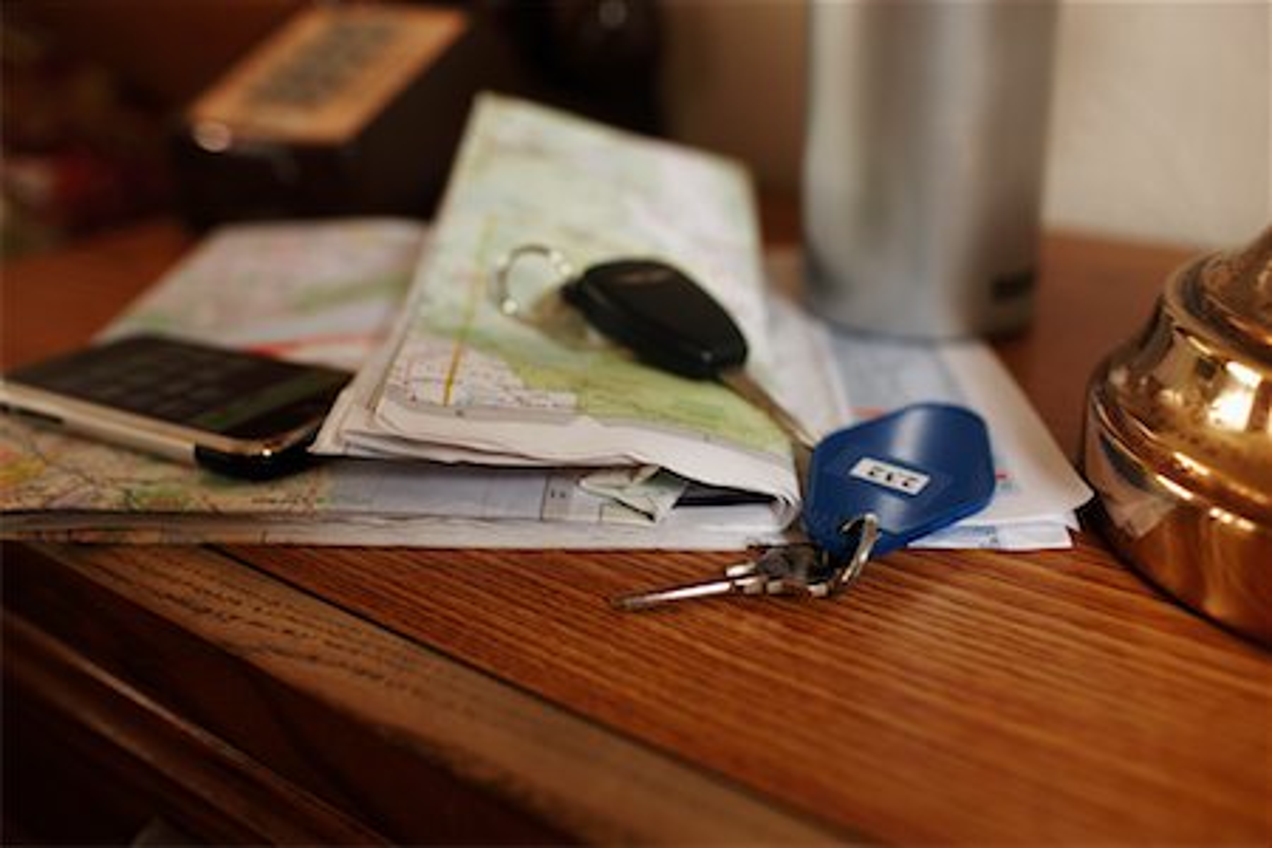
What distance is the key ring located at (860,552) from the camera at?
18.9 inches from the camera.
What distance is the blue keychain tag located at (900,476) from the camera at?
20.2 inches from the camera.
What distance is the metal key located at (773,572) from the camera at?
19.0 inches from the camera.
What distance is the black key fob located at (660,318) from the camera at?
22.1 inches from the camera.
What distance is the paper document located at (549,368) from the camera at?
21.4 inches from the camera.
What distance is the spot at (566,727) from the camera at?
17.3 inches from the camera.
